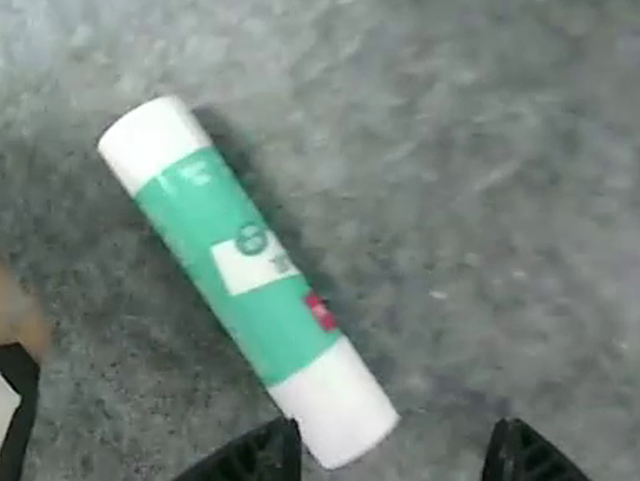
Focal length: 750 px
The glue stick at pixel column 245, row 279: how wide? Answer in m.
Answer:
0.019 m
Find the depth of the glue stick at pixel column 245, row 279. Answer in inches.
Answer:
5.9 in
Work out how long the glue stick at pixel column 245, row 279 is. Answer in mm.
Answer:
83 mm
